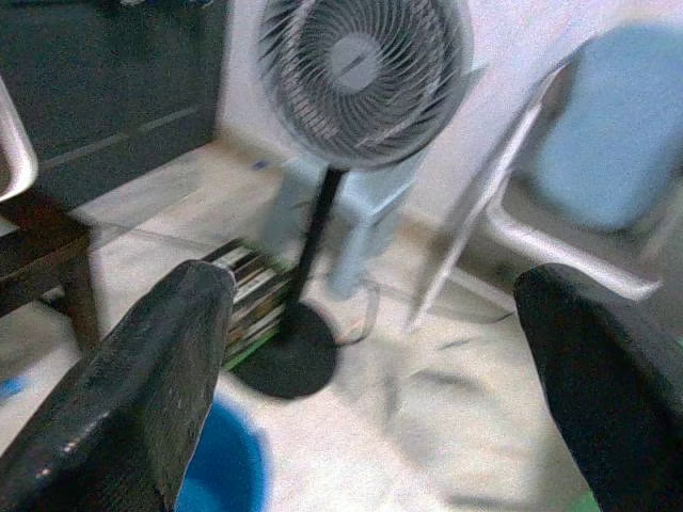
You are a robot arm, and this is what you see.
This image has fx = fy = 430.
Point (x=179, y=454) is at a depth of 7.6 cm.
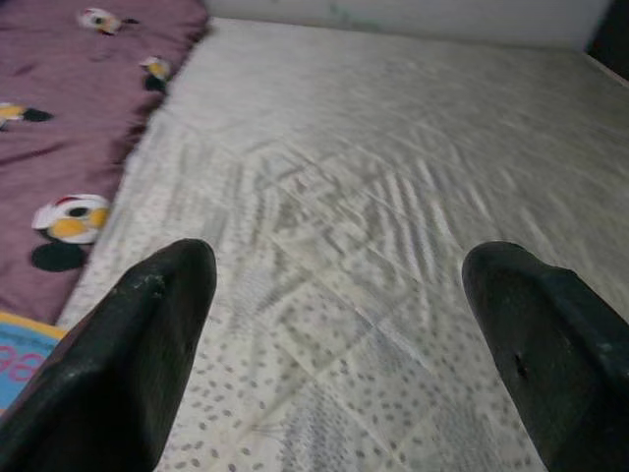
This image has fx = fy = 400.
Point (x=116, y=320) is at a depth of 6.3 cm.
